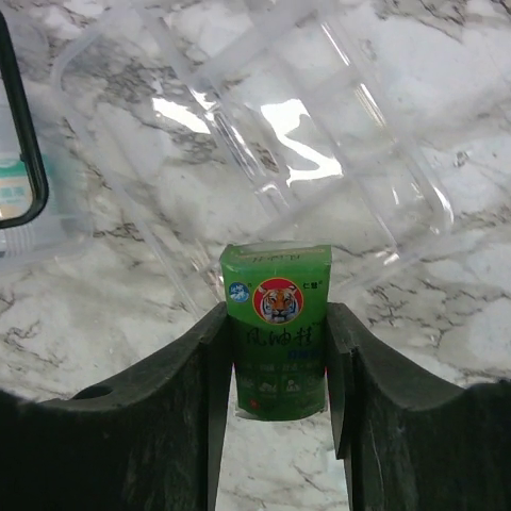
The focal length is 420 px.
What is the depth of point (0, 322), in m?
0.304
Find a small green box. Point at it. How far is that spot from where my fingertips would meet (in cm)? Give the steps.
Where the fingertips would meet: pixel (279, 308), depth ≈ 14.9 cm
Small green box: pixel (277, 282), depth ≈ 12.2 cm
Ahead = object depth - fingertip depth = 12.2 - 14.9 = -2.7 cm
Right of the fingertips ≈ 0.1 cm
Down from the fingertips ≈ -1.1 cm
Total distance = sqrt(ahead^2 + right^2 + down^2) = sqrt((-2.7)^2 + 0.1^2 + (-1.1)^2) = 2.9 cm
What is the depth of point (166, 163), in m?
0.262
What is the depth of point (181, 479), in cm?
7.6
